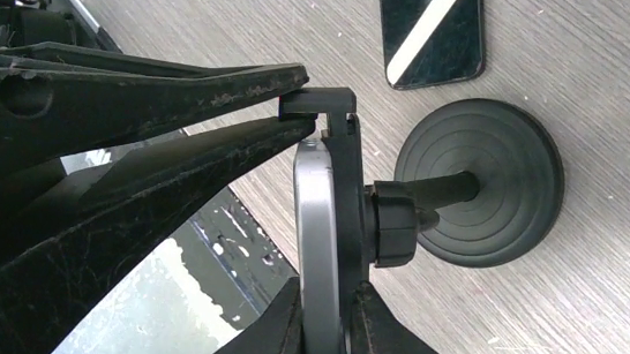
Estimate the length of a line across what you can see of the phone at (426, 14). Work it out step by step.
Physical span: about 7.1 cm
Edges: (380, 17), (481, 12)
Span in the image = sqrt((481 - 380)^2 + (17 - 12)^2) = 101 px
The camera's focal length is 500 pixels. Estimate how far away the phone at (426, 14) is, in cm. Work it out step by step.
Distance = focal length * physical span / span in the image = 500 * 7.1 / 101 = 35.1 cm
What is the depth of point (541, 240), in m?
0.319
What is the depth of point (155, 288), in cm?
54.5
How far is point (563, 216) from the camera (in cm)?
31.3
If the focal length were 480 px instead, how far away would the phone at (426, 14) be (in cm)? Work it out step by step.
Distance = focal length * physical span / span in the image = 480 * 7.1 / 101 = 33.7 cm
